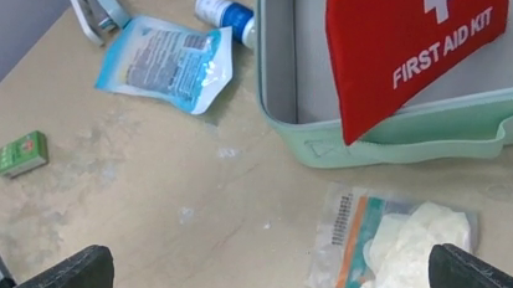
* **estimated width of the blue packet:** 80 mm
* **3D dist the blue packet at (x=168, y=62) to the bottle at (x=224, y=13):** 77 mm
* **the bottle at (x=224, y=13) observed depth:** 531 mm
